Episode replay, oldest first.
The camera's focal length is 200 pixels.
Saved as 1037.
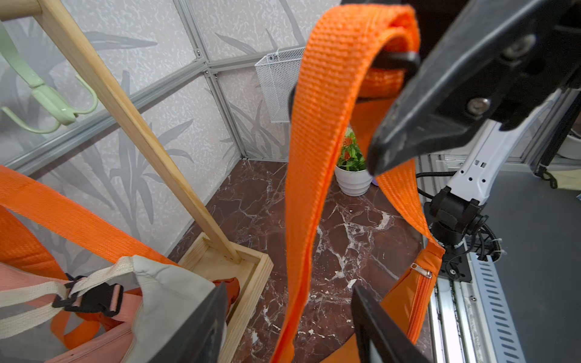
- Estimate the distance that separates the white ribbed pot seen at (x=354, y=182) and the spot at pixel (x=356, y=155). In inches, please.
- 4 inches
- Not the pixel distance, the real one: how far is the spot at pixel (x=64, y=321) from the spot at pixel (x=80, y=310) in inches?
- 5 inches
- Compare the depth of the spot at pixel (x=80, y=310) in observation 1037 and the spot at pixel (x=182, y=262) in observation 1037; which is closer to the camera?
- the spot at pixel (x=80, y=310) in observation 1037
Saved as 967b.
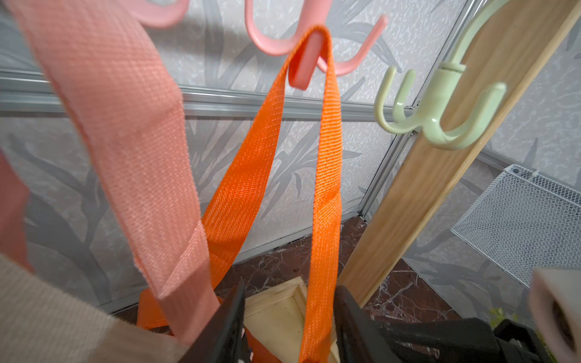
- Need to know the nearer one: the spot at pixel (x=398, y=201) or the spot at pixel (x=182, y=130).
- the spot at pixel (x=182, y=130)
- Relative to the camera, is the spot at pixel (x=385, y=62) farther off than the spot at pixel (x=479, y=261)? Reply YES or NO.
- NO
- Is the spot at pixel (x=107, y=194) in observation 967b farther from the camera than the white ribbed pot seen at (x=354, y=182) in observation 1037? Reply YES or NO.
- NO
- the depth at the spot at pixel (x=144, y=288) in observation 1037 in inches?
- 12 inches
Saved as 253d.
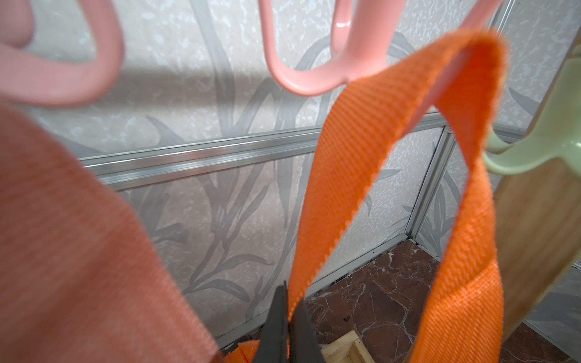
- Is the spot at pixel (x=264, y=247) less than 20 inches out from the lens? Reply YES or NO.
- YES
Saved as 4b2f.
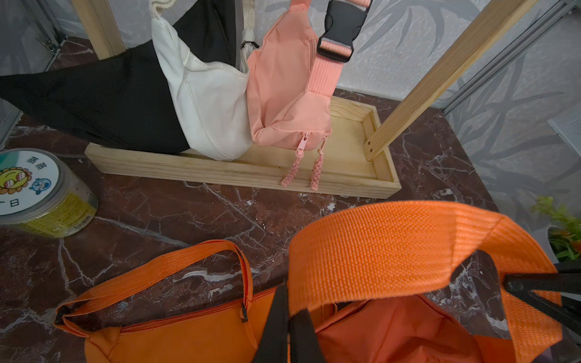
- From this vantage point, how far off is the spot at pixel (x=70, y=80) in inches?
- 10 inches
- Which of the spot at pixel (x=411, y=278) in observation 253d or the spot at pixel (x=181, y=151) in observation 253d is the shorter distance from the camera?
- the spot at pixel (x=181, y=151) in observation 253d
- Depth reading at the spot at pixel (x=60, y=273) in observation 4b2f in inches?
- 10 inches
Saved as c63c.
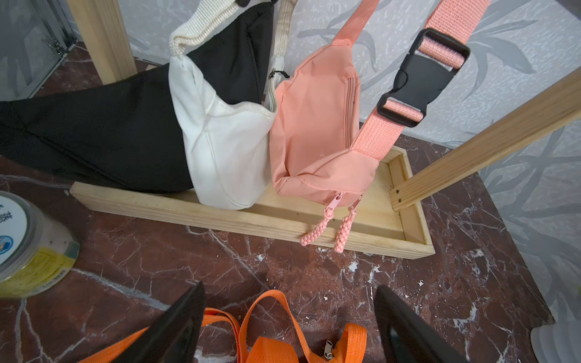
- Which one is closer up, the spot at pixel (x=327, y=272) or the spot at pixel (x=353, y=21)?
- the spot at pixel (x=353, y=21)
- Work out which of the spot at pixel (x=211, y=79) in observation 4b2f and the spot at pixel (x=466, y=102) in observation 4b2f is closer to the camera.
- the spot at pixel (x=211, y=79) in observation 4b2f
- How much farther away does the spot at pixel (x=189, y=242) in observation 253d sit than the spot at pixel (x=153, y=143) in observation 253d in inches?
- 3 inches
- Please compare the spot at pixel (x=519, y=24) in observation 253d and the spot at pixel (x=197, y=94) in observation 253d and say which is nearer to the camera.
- the spot at pixel (x=197, y=94) in observation 253d
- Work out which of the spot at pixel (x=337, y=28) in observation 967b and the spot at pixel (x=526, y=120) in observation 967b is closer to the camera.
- the spot at pixel (x=337, y=28) in observation 967b
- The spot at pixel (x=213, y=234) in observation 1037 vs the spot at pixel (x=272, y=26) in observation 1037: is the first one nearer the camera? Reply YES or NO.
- YES
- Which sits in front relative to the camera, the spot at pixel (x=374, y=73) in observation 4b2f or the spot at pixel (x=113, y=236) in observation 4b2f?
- the spot at pixel (x=113, y=236) in observation 4b2f
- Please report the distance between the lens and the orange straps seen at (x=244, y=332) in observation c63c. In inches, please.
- 10 inches
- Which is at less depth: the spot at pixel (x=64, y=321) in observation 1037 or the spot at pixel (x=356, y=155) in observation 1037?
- the spot at pixel (x=64, y=321) in observation 1037
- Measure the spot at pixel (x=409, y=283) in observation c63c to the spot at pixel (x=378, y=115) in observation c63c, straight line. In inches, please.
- 14 inches
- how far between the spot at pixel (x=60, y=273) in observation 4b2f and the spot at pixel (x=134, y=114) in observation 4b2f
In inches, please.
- 9 inches
